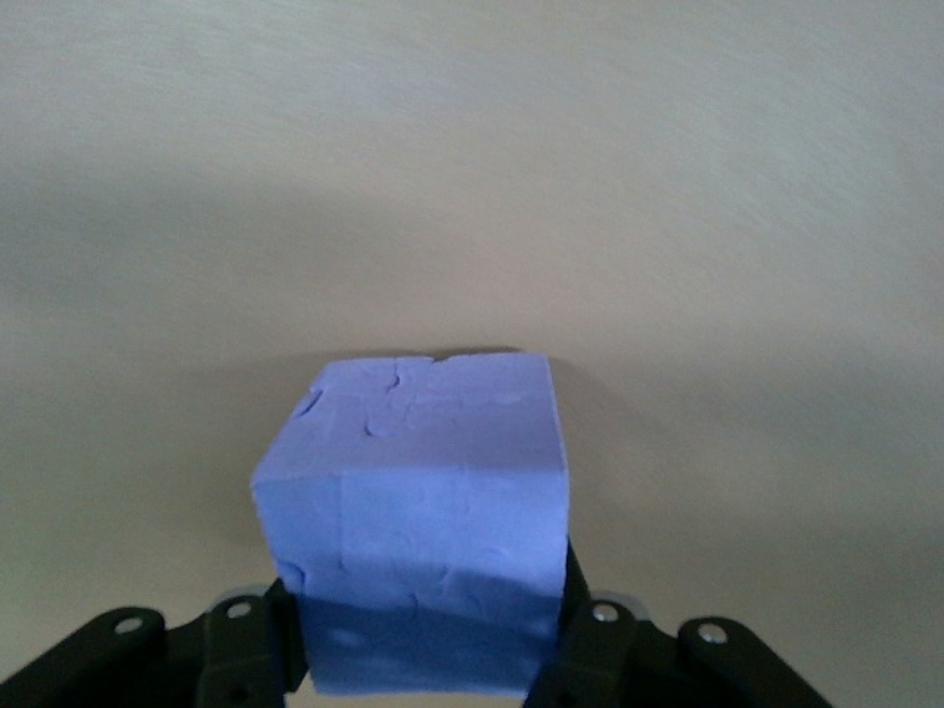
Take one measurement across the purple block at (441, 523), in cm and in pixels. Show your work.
Actual span ≈ 5.6 cm
Edges: (263, 523), (565, 523)
Span in pixels = 565 − 263 = 302 px
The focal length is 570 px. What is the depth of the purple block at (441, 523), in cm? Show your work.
Depth = focal length × actual span ÷ span in pixels = 570 × 5.6 ÷ 302 = 10.6 cm
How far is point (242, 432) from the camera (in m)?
0.18
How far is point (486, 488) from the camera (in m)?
0.10
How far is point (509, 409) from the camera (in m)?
0.12
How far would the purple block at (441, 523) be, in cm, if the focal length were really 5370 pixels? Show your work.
Depth = focal length × actual span ÷ span in pixels = 5370 × 5.6 ÷ 302 = 99.6 cm
